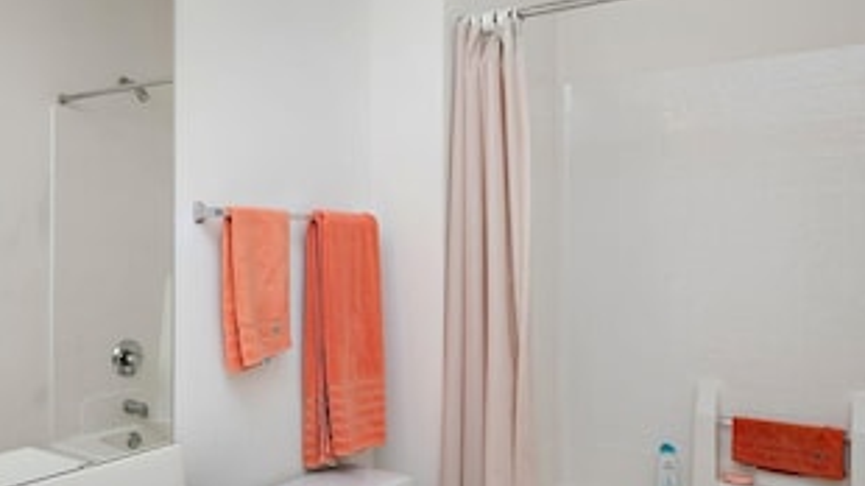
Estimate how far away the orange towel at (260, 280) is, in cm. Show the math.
Edge pixels: (256, 207), (255, 368)
Physical span ~ 37.0 cm
Apparent span = sqrt((256 - 255)**2 + (368 - 207)**2) = 161 px
Focal length ~ 770 px
Distance = focal length * physical span / apparent span = 770 * 37.0 / 161 = 177.0 cm
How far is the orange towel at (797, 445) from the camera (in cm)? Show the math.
Edge pixels: (730, 442), (849, 455)
Physical span ~ 36.5 cm
Apparent span = sqrt((849 - 730)**2 + (455 - 442)**2) = 120 px
Distance = focal length * physical span / apparent span = 770 * 36.5 / 120 = 234.2 cm
